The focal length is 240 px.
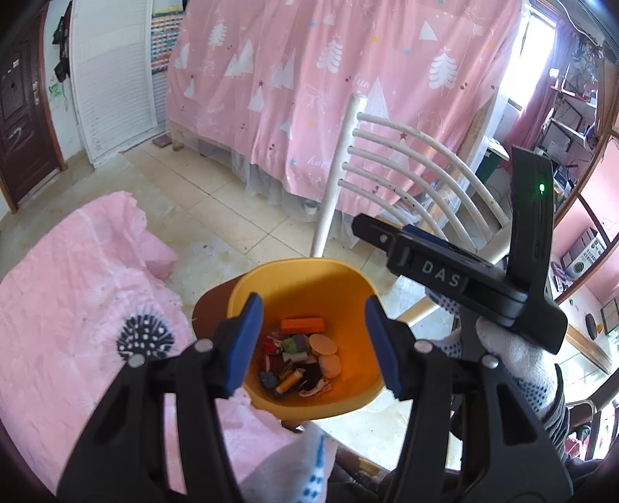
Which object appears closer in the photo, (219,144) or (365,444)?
(365,444)

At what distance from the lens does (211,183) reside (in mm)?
1441

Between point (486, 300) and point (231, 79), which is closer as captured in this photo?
point (486, 300)

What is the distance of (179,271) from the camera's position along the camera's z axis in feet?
3.301

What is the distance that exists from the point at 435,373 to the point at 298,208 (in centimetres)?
127.2

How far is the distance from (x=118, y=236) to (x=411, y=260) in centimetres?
30.4

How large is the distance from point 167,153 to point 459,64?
2.064 metres

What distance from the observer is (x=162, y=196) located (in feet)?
4.278

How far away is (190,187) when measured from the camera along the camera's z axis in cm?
139.5

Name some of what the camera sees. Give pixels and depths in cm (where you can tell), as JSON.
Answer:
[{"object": "orange tube", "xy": [288, 383], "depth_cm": 39.5}, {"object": "black spiky disc", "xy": [145, 337], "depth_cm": 14.1}, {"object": "pink-covered table", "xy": [58, 310]}, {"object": "pink curtain", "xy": [329, 89], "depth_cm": 91.5}, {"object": "orange bin", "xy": [341, 286], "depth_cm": 39.0}, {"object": "orange block", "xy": [302, 324], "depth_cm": 46.7}]

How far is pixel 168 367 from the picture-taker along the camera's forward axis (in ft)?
0.223

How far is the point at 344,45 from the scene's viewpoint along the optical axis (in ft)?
2.518

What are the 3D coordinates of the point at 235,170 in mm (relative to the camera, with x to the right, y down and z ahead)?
(-476, -451, 1366)

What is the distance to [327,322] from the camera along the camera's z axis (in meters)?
0.469

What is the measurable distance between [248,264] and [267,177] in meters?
0.497

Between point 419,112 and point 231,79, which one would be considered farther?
point 231,79

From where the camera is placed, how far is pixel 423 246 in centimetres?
11.5

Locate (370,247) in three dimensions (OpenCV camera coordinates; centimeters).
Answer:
(31.5, 1.9, 127.9)
